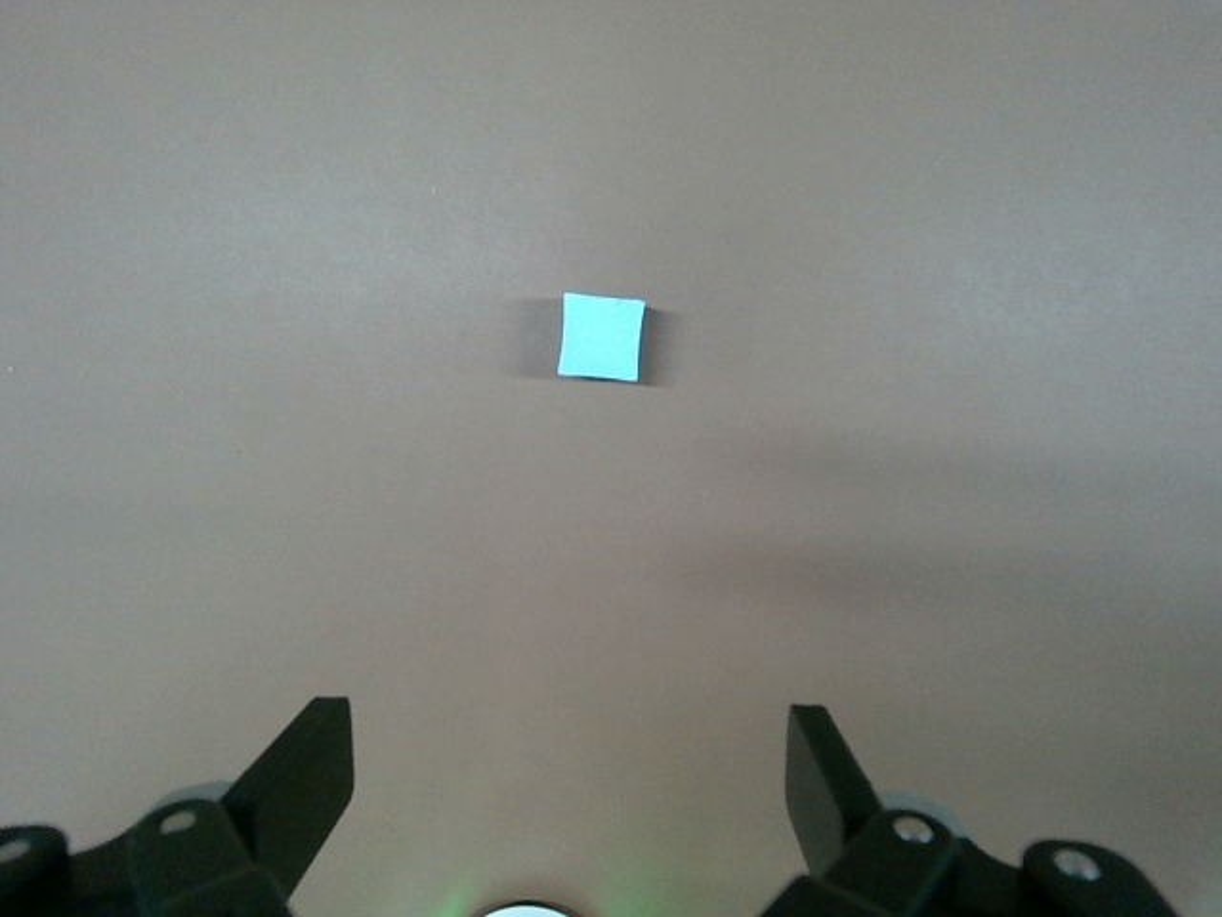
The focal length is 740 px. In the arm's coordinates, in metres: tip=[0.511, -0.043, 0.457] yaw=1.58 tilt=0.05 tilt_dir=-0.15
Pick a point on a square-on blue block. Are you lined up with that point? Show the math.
Square-on blue block: pixel (600, 344)
Going straight down, the gripper lands at: (609, 468)
Offset right in the picture ~ -0.003 m
Offset up in the picture ~ 0.100 m
Picture right, in the arm's axes = (cos(yaw), sin(yaw)) = (cos(1.58), sin(1.58)) = (-0.009, 1.000)
Picture up, in the arm's axes = (-sin(yaw), cos(yaw)) = (-1.000, -0.009)
Move = offset right * picture right + offset up * picture up = -0.003 * (-0.009, 1.000) + 0.100 * (-1.000, -0.009) = (-0.100, -0.004) m
Goal = tip + move = (0.511, -0.043) + (-0.100, -0.004) = (0.411, -0.047) m
Distance to move = sqrt((-0.100)**2 + (-0.004)**2) = 0.100 m
Lined up (within 0.02 m)? 0.100 >= 0.02, so no
